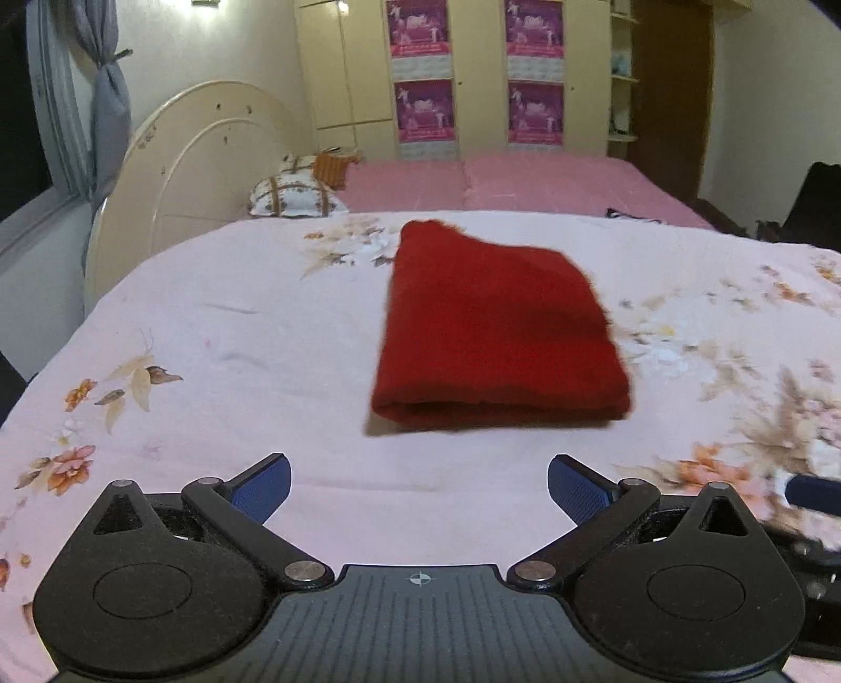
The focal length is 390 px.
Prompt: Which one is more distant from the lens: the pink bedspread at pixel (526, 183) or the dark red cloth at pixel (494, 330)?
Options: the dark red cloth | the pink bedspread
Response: the pink bedspread

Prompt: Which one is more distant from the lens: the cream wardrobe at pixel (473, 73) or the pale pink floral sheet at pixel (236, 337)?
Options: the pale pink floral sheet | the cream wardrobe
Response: the cream wardrobe

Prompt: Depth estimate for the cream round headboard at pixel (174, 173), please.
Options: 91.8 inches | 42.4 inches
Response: 42.4 inches

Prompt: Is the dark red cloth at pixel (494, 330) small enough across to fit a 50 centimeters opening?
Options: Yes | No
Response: Yes

